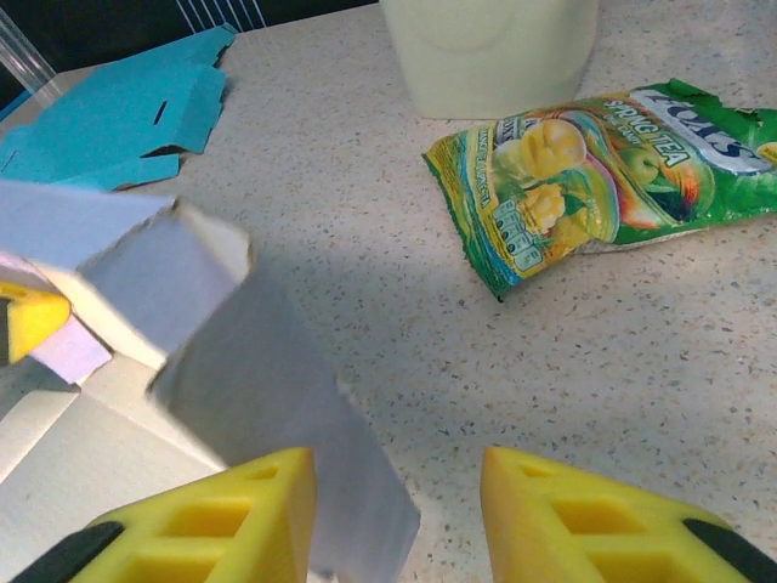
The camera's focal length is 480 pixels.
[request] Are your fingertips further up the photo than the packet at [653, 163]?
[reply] No
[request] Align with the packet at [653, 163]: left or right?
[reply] Right
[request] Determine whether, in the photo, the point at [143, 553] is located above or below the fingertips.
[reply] Below
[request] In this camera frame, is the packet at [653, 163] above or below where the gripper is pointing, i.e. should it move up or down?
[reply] Up
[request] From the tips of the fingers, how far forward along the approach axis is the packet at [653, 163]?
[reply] 15.2 cm
